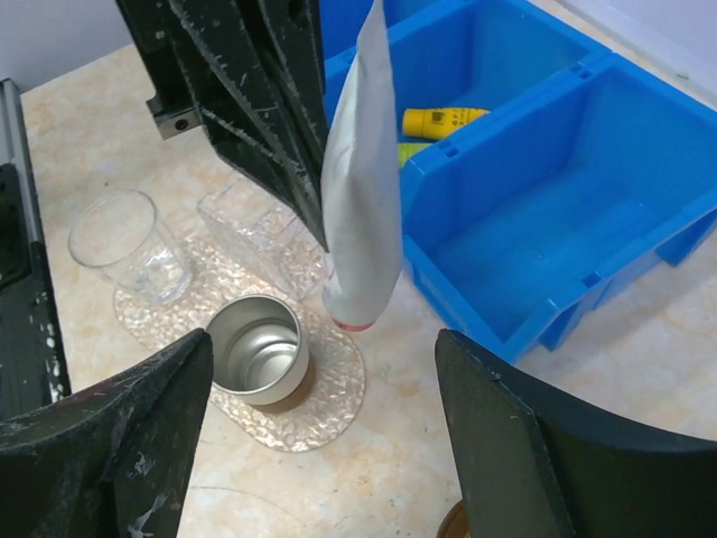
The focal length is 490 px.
- the yellow tube at <429, 123> along-axis offset from the fingertips: 36.8 centimetres.
- required lateral move for the yellow tube at <429, 123>: Right.
- the blue divided bin at <582, 187> L-R distance from jaws: Right: 24.0 centimetres.
- the blue divided bin at <582, 187> camera distance: 46.8 centimetres.
